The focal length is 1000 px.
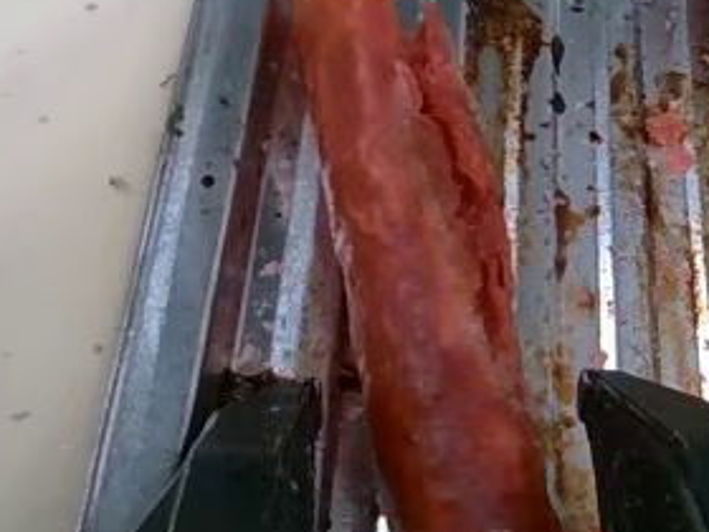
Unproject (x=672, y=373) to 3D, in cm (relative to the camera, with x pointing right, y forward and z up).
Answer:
(3.9, 12.0, -1.3)

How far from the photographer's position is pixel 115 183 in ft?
0.410

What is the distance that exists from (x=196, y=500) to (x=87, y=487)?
0.116 ft

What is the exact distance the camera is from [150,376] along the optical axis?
0.101 meters

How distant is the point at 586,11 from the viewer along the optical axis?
0.147m

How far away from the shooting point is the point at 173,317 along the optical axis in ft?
0.345

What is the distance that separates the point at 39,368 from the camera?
0.112 m

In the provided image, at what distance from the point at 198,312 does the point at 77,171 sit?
30 millimetres

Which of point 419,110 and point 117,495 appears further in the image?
point 419,110

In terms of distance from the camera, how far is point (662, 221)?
13.1 centimetres

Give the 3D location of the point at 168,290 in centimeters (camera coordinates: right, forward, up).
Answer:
(-1.9, 10.6, -0.3)

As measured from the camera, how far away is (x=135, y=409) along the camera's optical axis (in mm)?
99

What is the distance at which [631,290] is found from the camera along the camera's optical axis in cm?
12.5

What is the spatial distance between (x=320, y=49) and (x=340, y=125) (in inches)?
0.47

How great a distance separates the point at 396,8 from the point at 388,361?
47 millimetres

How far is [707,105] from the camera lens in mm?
142

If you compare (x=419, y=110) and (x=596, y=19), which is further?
(x=596, y=19)

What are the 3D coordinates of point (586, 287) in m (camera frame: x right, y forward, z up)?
(0.029, 0.124, -0.003)

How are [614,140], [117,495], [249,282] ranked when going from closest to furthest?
1. [117,495]
2. [249,282]
3. [614,140]

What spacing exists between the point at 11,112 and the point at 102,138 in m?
0.012

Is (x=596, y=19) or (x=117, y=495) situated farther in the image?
(x=596, y=19)

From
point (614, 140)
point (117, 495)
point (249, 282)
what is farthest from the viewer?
point (614, 140)

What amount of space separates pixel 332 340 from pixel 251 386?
0.011m
